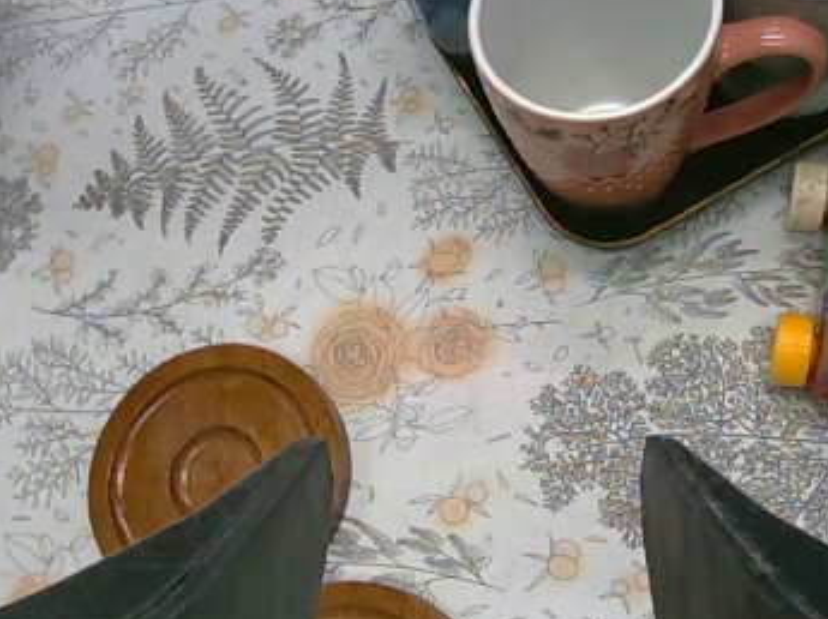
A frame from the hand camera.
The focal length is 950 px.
If the screen darkens row by row starting at the bottom, which of the yellow wheel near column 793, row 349 or the pink cup goes dark first? Answer: The yellow wheel.
If the pink cup is struck on the side facing away from the yellow wheel, which way does it get knocked from the camera's view, right or left? Answer: Right.
Would nudging the camera leftward bring the coaster near column 217, row 409 closer to the middle of the view? Answer: Yes.
To bring the yellow wheel into the middle of the view after focusing on the pink cup, should I tell the operator to pan right or left? Answer: Right.
Discarding the one that sits higher in the picture, which of the pink cup or the yellow wheel is kept? Answer: The yellow wheel.
